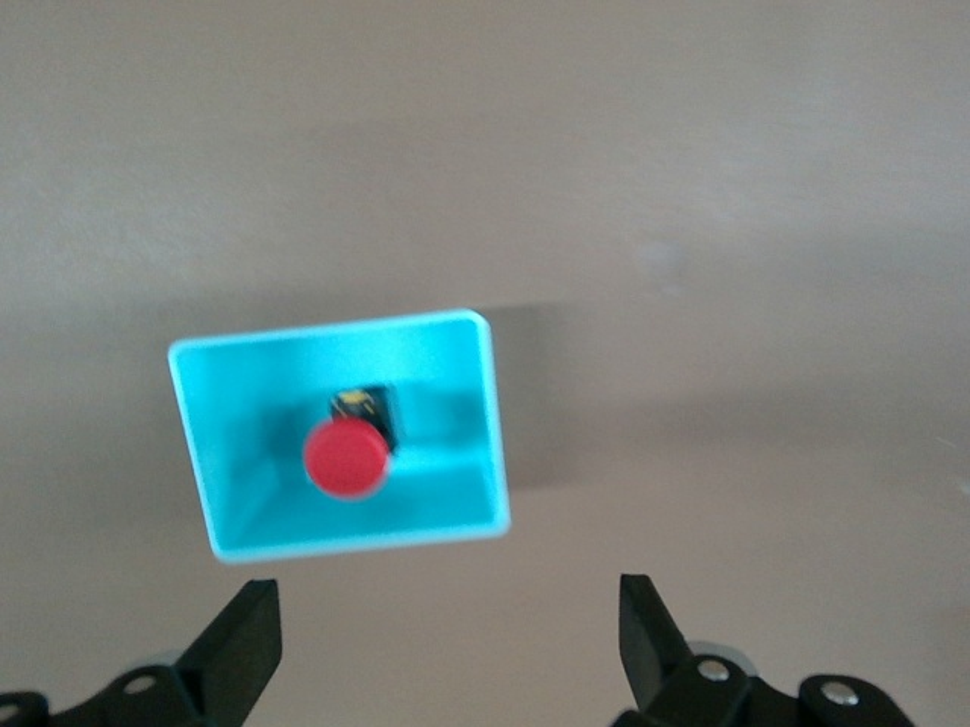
To get my fingers lined up with the button at (347, 456), which way and how far do I move sideways (centimeters)? Just the number. Positive means right.

-5.4

What's the spacing between the jaw tips and the box at (456, 409) (centimeters)? Just the number.

18.0

vertical distance from gripper axis to the button at (347, 456) (tool frame) (centimeters)? Just the number. Positive means down.

-1.4

What is the depth gap between the gripper fingertips and the button at (347, 456), along the approach direction only (centimeters)? Just the number.

10.1

